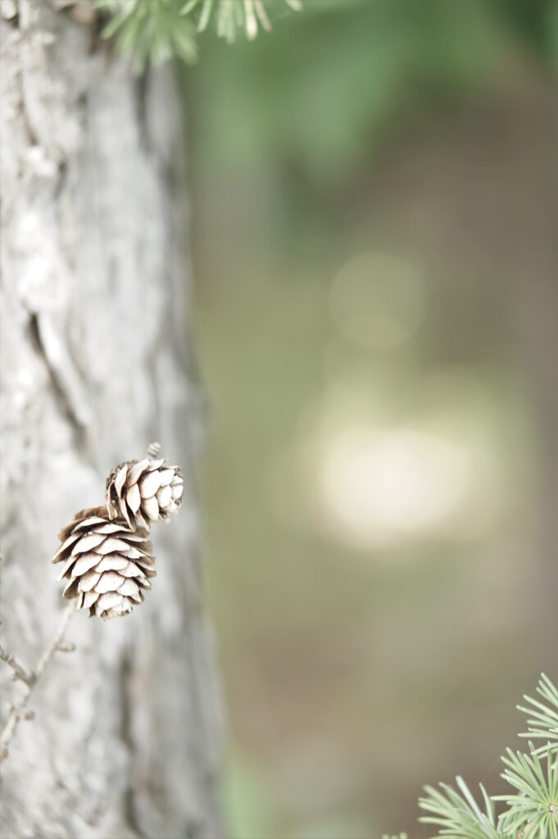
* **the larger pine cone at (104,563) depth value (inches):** 10
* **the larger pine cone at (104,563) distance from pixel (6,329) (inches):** 4
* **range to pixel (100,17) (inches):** 13
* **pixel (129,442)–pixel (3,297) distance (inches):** 3
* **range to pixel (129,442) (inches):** 14
